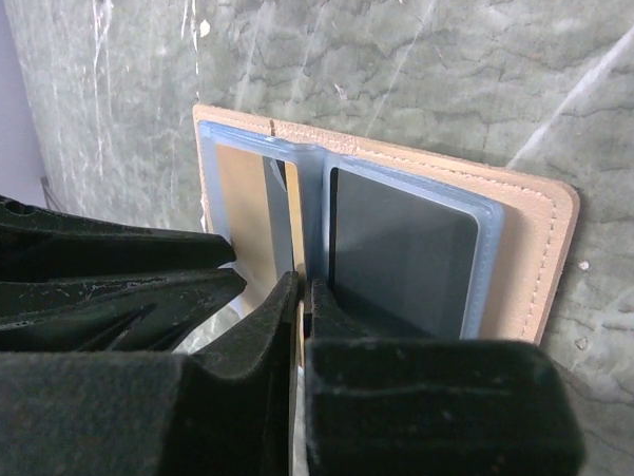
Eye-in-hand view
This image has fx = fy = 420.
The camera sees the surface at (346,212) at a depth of 0.13 m.
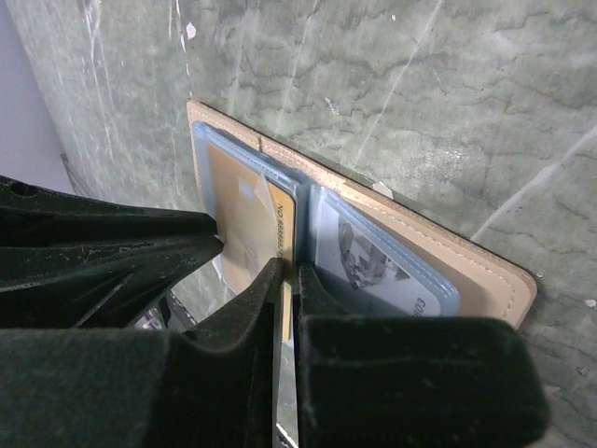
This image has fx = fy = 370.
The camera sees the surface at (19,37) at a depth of 0.50 m.
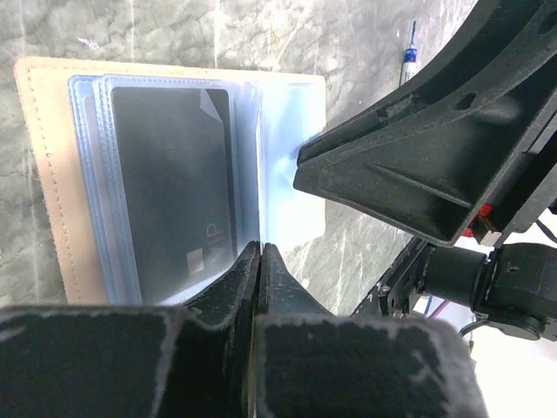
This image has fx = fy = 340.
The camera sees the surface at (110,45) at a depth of 0.12 m.
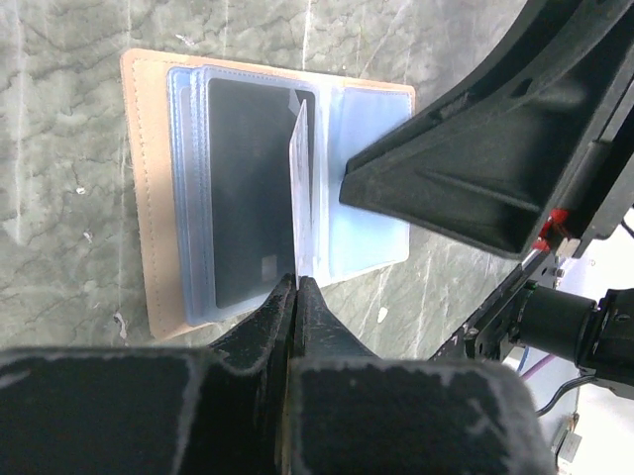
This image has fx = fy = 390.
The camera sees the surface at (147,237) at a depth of 0.14 m.
